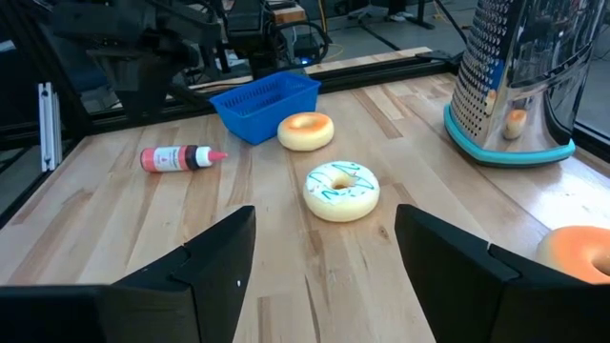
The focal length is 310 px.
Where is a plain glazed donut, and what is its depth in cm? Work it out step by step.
Pixel: (306, 130)
Endpoints: (277, 131), (334, 131)
Span in the image = 334 - 277 = 57 px
Real span ≈ 8.1 cm
Distance = focal length × real span / span in the image = 310 × 8.1 / 57 = 44.1 cm
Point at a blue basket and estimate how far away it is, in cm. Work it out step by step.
Pixel: (240, 101)
Endpoints: (225, 124), (318, 86)
Span in the image = √((318 - 225)² + (124 - 86)²) = 100 px
Real span ≈ 15.9 cm
Distance = focal length × real span / span in the image = 310 × 15.9 / 100 = 49.3 cm
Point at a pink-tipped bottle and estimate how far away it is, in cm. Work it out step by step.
Pixel: (183, 157)
Endpoints: (141, 160), (227, 155)
Span in the image = √((227 - 141)² + (160 - 155)²) = 86 px
Real span ≈ 11.8 cm
Distance = focal length × real span / span in the image = 310 × 11.8 / 86 = 42.5 cm
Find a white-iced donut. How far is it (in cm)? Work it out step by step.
Pixel: (341, 185)
Endpoints: (303, 191), (379, 191)
Span in the image = 379 - 303 = 76 px
Real span ≈ 7.9 cm
Distance = focal length × real span / span in the image = 310 × 7.9 / 76 = 32.2 cm
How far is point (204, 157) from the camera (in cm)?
42.4
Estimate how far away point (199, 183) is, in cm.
41.2
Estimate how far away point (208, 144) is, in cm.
49.9
